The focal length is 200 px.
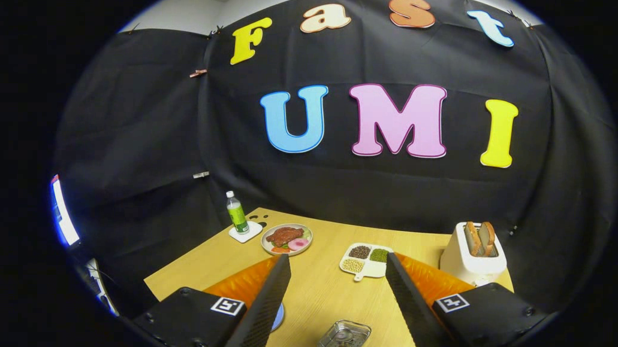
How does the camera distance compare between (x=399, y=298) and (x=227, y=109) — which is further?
(x=227, y=109)

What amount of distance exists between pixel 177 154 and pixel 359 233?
3.549 ft

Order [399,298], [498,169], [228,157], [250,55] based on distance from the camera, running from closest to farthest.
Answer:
[399,298] → [498,169] → [250,55] → [228,157]

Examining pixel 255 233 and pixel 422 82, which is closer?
pixel 422 82

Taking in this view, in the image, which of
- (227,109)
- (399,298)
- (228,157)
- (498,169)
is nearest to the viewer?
(399,298)

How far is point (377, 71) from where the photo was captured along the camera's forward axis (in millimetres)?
567

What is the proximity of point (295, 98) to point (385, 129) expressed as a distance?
38.0 cm

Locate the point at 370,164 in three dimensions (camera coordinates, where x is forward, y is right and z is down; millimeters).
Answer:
(705, 228, -39)

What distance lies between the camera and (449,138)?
537mm

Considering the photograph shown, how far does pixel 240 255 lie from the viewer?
64.8 cm

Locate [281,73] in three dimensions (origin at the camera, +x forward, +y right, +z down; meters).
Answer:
(0.731, -0.133, -0.483)

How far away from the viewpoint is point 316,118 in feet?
2.412

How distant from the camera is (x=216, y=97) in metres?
0.947

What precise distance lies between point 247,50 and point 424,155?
97.9 cm

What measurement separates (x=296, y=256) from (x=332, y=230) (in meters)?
0.221

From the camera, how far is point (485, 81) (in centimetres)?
39.0

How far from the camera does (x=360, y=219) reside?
81.0 cm

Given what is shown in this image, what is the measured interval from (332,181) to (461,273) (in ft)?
2.024

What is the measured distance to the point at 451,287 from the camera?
70mm

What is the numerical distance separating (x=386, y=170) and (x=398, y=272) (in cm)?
63.1

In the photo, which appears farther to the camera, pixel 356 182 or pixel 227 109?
pixel 227 109

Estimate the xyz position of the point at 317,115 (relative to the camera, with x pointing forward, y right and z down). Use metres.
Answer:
(0.728, 0.029, -0.256)

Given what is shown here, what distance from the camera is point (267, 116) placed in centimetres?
83.4
